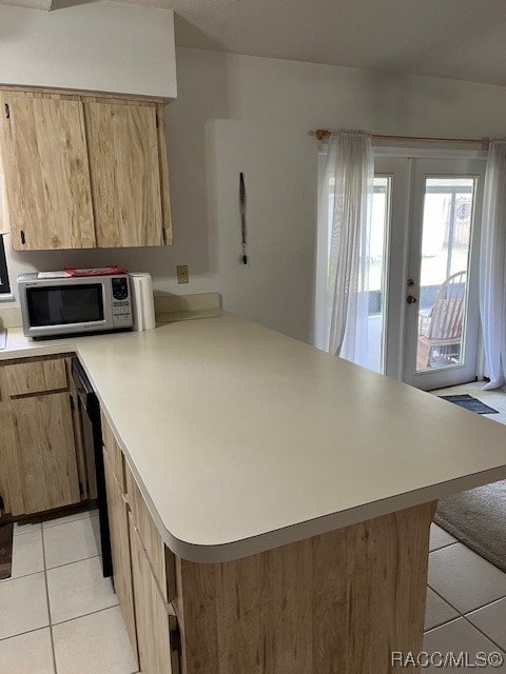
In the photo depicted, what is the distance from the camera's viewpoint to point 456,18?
8.16 feet

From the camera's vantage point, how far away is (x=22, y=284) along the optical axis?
2.34m

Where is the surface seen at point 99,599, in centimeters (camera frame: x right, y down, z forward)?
(-62, 106, 201)

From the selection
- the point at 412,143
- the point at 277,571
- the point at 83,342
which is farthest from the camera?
the point at 412,143

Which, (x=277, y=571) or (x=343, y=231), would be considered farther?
(x=343, y=231)

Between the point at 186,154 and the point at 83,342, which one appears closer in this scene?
the point at 83,342

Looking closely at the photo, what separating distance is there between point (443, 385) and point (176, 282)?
8.39ft

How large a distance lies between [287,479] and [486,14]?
258cm

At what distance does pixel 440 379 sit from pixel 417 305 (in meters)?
0.71

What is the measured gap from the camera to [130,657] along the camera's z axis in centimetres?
174

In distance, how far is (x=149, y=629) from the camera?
130cm

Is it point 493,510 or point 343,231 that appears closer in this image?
point 493,510

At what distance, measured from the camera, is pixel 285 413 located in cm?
142

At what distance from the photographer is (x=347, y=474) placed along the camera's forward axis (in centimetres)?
107

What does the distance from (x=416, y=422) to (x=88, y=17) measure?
7.39 feet

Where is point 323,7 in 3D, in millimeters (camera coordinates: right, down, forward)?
(326, -1532, 2326)

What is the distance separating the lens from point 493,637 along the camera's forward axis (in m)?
1.81

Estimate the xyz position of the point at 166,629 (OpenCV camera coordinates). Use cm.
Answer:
(-18, 62, 106)

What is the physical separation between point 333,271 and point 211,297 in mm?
864

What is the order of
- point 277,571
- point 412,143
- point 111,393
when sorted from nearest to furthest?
point 277,571 < point 111,393 < point 412,143

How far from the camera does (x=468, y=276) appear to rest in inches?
165

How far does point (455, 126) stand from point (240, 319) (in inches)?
90.9

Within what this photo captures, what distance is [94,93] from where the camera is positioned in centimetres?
237
